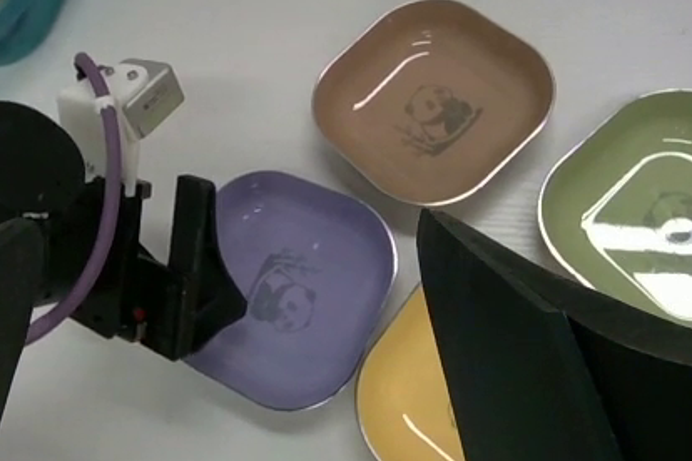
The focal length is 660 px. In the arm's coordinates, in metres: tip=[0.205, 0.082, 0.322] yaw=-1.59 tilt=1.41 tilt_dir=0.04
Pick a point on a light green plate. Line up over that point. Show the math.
Light green plate: pixel (661, 211)
Going straight down, the gripper lands at: (404, 410)
Gap right in the picture ≈ 0.167 m
Gap up in the picture ≈ 0.103 m
Picture right, in the arm's axes = (cos(yaw), sin(yaw)) = (cos(-1.59), sin(-1.59)) = (-0.019, -1.000)
Picture up, in the arm's axes = (-sin(yaw), cos(yaw)) = (1.000, -0.019)
Move = gap right × picture right + gap up × picture up = 0.167 × (-0.019, -1.000) + 0.103 × (1.000, -0.019) = (0.100, -0.169) m
Target = tip + move = (0.205, 0.082) + (0.100, -0.169) = (0.305, -0.087) m
Distance to move = √(0.100² + (-0.169)²) = 0.196 m
Lined up to begin with (within 0.02 m)? 0.196 ≥ 0.02, so no
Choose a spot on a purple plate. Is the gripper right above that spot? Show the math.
Purple plate: pixel (308, 253)
Going straight down, the gripper lands at: (404, 410)
Gap right in the picture ≈ -0.054 m
Gap up in the picture ≈ 0.107 m
Picture right, in the arm's axes = (cos(yaw), sin(yaw)) = (cos(-1.59), sin(-1.59)) = (-0.019, -1.000)
Picture up, in the arm's axes = (-sin(yaw), cos(yaw)) = (1.000, -0.019)
Move = gap right × picture right + gap up × picture up = -0.054 × (-0.019, -1.000) + 0.107 × (1.000, -0.019) = (0.108, 0.052) m
Target = tip + move = (0.205, 0.082) + (0.108, 0.052) = (0.313, 0.134) m
Distance to move = √(0.108² + 0.052²) = 0.120 m
Lined up (within 0.02 m)? 0.120 ≥ 0.02, so no
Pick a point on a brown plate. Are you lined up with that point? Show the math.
Brown plate: pixel (438, 94)
Going straight down, the gripper lands at: (404, 410)
Gap right in the picture ≈ 0.051 m
Gap up in the picture ≈ 0.213 m
Picture right, in the arm's axes = (cos(yaw), sin(yaw)) = (cos(-1.59), sin(-1.59)) = (-0.019, -1.000)
Picture up, in the arm's axes = (-sin(yaw), cos(yaw)) = (1.000, -0.019)
Move = gap right × picture right + gap up × picture up = 0.051 × (-0.019, -1.000) + 0.213 × (1.000, -0.019) = (0.212, -0.055) m
Target = tip + move = (0.205, 0.082) + (0.212, -0.055) = (0.417, 0.027) m
Distance to move = √(0.212² + (-0.055)²) = 0.219 m
Lined up (within 0.02 m)? 0.219 ≥ 0.02, so no
